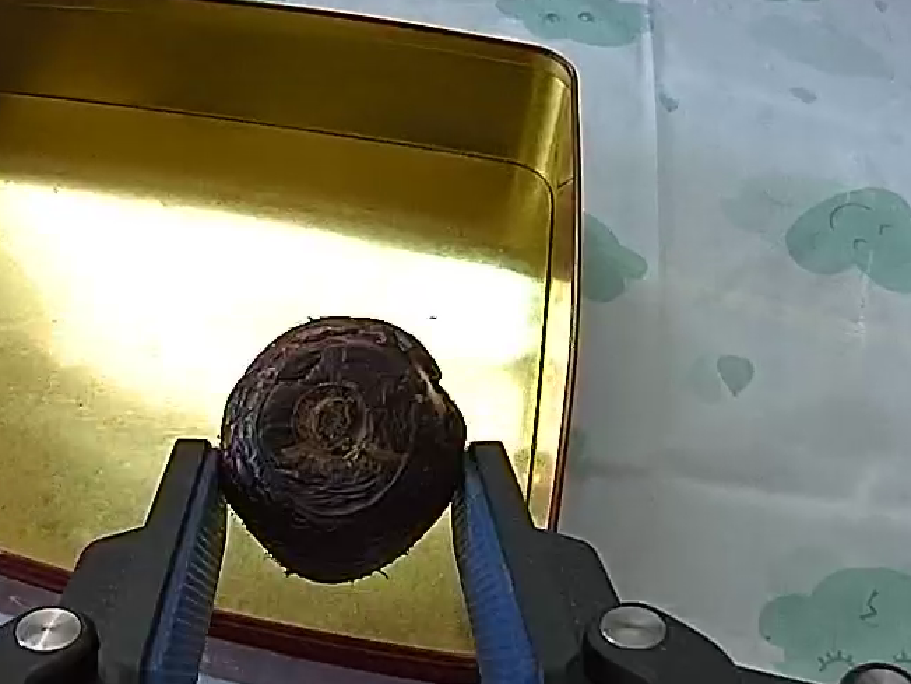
On screen, relative to the gold metal tray @ 4,252, is the dark wrinkled fruit @ 338,435 up or down?
=> down
Imagine the robot picked up the gold metal tray @ 4,252 and placed it at the dark wrinkled fruit @ 338,435. Would it have moved the object closer to the camera or farther from the camera?
=> closer
When the dark wrinkled fruit @ 338,435 is moved to the gold metal tray @ 4,252, does it go right or left in the photo?
=> left
So the gripper opens to 0.078 meters. Is the dark wrinkled fruit @ 338,435 narrow enough for it? Reply YES or NO.
=> YES
